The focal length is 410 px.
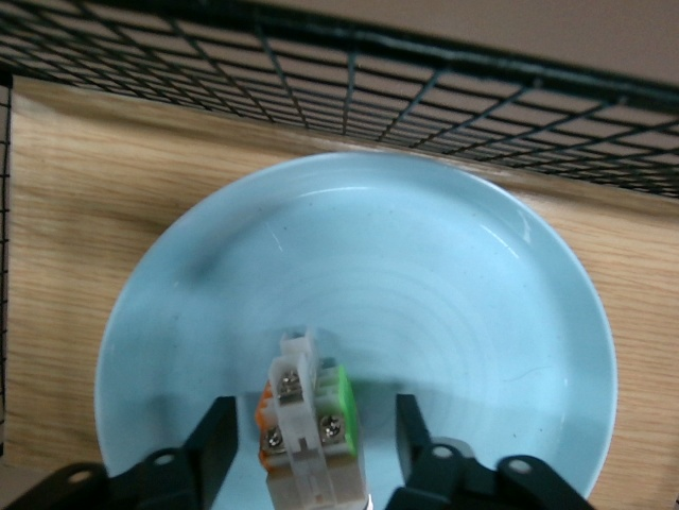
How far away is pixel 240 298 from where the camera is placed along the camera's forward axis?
15.3 cm

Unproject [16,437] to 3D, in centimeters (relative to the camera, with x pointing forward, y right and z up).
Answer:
(16.4, -13.1, -7.1)

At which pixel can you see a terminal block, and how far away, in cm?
[308, 425], 12.4 cm

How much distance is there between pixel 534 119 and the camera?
7.9 centimetres

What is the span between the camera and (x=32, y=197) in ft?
0.48

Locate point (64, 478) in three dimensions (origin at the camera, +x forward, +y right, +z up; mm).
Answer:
(102, -69, -54)

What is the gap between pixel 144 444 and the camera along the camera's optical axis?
0.15 m

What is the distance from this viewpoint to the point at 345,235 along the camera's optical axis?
14.9cm

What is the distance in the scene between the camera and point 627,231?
156 mm

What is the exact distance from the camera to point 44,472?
6.59 inches

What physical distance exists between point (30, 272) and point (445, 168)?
0.508 ft

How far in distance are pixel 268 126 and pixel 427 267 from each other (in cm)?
7.6

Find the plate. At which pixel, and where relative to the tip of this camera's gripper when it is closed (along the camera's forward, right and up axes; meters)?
[446,276], offset (-0.011, 0.049, 0.056)

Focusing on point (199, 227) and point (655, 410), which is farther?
point (655, 410)

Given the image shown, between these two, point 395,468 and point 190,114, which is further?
point 395,468

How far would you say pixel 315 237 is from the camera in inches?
5.85

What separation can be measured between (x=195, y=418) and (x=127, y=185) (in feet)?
0.30

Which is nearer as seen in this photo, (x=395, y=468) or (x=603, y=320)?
(x=603, y=320)

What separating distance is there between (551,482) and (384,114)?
0.323 feet
